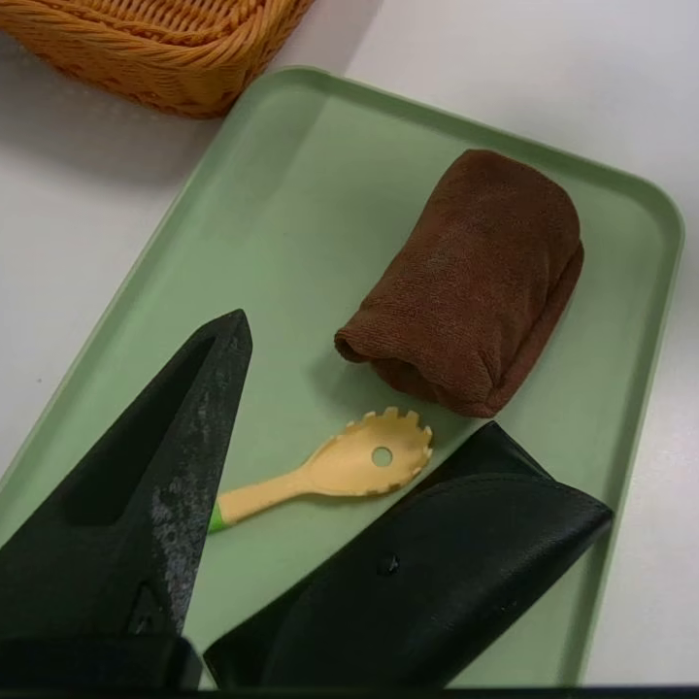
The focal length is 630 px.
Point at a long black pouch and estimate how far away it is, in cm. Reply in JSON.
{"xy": [406, 603], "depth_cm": 24.6}
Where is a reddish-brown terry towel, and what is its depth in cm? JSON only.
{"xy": [453, 321], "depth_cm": 26.4}
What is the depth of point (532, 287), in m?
0.29
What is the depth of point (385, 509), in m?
0.29
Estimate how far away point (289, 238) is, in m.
0.34
